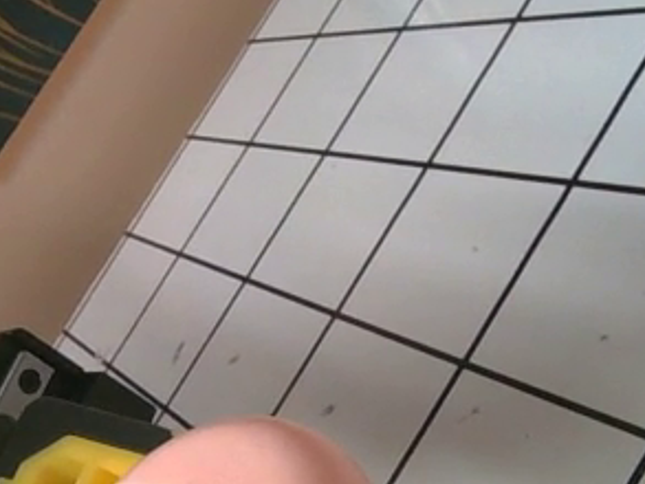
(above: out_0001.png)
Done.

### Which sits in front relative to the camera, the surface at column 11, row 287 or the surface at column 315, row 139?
surface at column 315, row 139

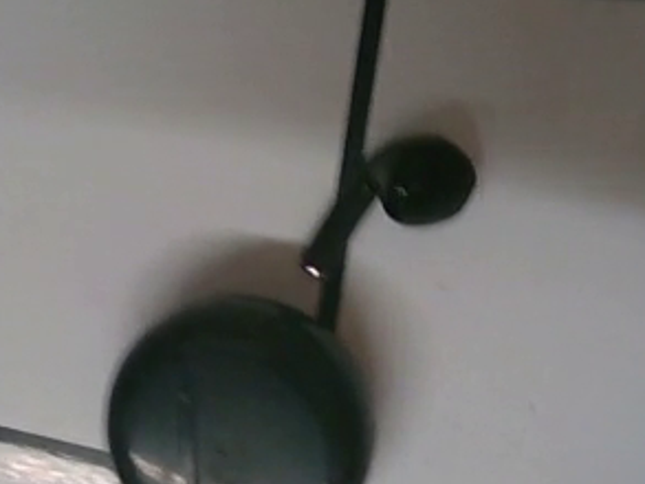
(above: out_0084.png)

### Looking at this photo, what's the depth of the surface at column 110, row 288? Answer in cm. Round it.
17

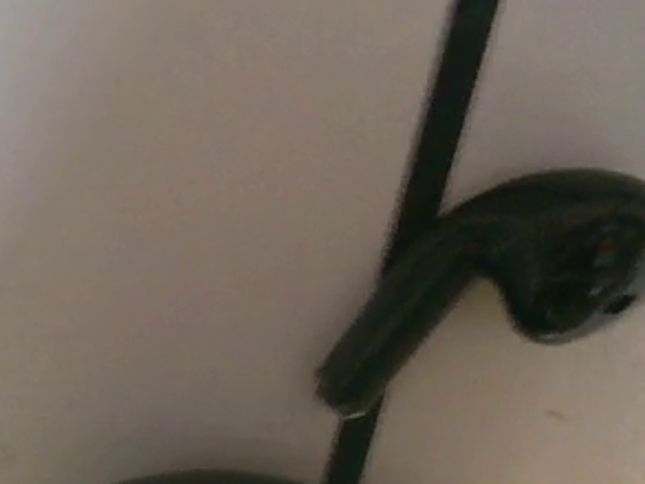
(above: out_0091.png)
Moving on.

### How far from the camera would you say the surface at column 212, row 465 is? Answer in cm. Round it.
9

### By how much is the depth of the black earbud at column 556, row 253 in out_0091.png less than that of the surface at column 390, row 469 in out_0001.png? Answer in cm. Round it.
33

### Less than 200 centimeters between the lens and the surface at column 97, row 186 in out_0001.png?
yes

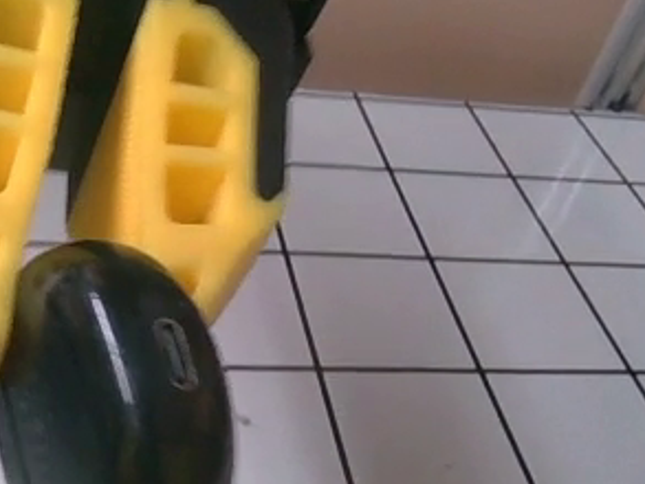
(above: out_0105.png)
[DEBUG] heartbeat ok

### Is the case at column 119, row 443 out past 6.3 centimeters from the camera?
yes

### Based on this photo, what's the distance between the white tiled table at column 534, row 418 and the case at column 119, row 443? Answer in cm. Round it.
44

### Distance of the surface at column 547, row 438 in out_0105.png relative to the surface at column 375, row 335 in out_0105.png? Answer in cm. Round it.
11

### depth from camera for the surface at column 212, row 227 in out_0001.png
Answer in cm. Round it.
64

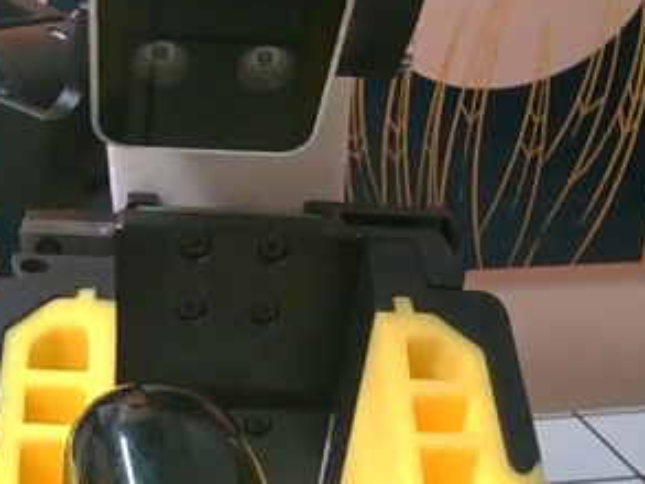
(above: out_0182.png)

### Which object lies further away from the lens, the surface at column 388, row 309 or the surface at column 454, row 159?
surface at column 454, row 159

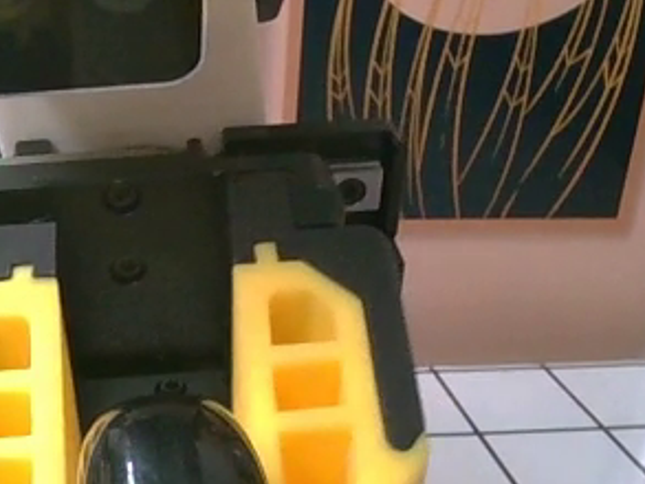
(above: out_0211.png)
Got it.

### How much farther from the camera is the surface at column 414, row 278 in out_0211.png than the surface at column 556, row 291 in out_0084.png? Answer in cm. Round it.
67

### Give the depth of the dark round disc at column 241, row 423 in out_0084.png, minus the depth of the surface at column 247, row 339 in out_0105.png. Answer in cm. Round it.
-35

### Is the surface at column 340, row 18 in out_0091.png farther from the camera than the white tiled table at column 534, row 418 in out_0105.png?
no

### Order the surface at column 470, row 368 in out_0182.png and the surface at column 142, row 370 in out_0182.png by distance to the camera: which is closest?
surface at column 470, row 368 in out_0182.png

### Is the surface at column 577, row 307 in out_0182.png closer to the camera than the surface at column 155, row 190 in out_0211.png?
no

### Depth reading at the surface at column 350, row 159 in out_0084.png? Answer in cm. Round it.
16

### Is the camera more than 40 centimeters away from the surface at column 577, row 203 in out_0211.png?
yes

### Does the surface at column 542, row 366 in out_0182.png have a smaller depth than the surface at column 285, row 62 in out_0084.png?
no

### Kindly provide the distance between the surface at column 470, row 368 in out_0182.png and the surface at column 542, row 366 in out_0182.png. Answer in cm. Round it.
73

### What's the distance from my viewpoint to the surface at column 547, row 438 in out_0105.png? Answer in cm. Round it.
50

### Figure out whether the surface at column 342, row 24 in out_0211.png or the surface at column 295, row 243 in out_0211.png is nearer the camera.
surface at column 295, row 243 in out_0211.png

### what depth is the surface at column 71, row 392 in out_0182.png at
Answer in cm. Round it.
14

